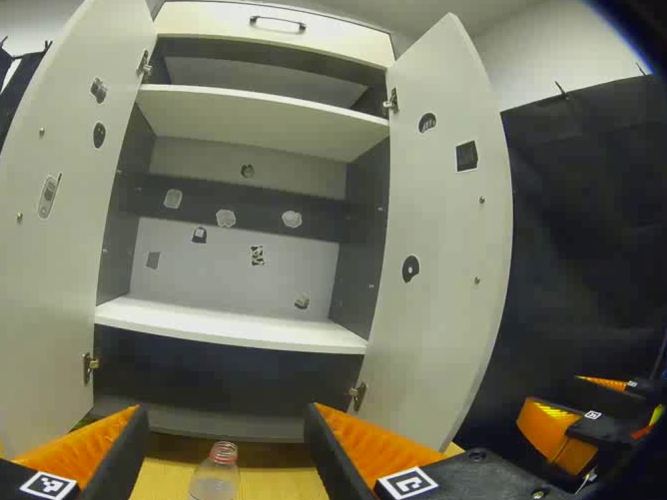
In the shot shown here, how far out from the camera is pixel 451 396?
0.305 m

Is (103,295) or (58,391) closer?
(58,391)

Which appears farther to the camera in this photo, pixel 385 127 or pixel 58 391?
pixel 385 127

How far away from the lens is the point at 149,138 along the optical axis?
599 millimetres

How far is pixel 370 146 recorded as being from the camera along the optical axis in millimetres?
675

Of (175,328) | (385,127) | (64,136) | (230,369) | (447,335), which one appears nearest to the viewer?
(64,136)

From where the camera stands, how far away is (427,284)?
1.334 ft

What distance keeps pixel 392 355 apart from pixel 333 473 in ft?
1.192

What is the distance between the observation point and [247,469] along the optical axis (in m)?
0.458

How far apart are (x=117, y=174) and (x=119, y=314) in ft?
0.900

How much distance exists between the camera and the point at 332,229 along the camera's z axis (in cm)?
79.6

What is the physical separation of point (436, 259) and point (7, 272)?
46.4 centimetres

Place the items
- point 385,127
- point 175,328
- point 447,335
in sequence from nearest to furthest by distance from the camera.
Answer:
point 447,335
point 175,328
point 385,127

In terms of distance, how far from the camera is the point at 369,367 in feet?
1.598

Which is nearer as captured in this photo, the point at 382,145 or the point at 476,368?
the point at 476,368

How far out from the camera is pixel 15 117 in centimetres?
14.1

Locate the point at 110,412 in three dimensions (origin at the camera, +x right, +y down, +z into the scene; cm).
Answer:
(-33.5, 30.9, 35.9)

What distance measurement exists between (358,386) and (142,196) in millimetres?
647

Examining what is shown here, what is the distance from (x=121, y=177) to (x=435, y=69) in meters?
0.572

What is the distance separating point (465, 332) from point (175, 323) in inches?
16.34

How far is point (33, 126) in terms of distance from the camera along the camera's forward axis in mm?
163

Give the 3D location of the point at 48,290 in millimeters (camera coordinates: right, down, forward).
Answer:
(-291, 50, 231)

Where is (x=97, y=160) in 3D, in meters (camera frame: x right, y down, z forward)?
(-0.295, -0.141, 0.316)
